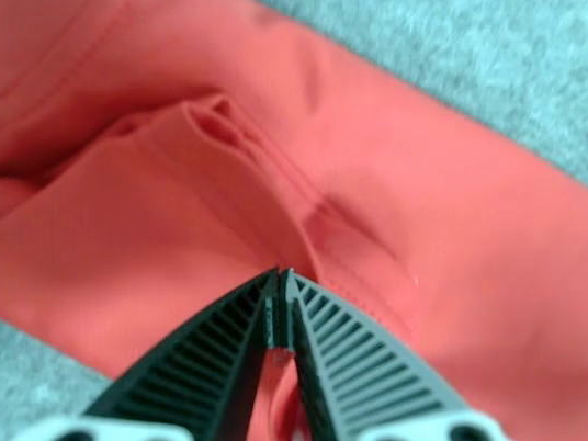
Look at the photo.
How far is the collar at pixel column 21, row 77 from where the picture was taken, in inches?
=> I'd estimate 5.6 in.
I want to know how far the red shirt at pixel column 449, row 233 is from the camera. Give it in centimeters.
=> Depth: 17.2 cm.
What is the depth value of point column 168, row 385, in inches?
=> Estimated at 3.4 in.
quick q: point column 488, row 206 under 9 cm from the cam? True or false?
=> False
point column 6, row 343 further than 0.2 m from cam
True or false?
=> False
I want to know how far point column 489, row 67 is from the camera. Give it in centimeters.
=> Roughly 16.9 cm from the viewpoint.
